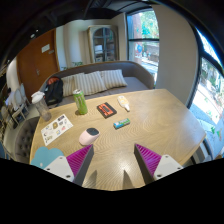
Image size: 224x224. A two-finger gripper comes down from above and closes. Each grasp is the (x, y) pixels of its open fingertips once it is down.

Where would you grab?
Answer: [[118, 120], [124, 129]]

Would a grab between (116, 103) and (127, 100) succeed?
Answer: Yes

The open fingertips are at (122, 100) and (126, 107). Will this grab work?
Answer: No

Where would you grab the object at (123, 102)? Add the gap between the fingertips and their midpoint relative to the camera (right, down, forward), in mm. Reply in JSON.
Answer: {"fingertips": [[118, 105], [129, 102]], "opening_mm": 76, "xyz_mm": [80, -51, 573]}

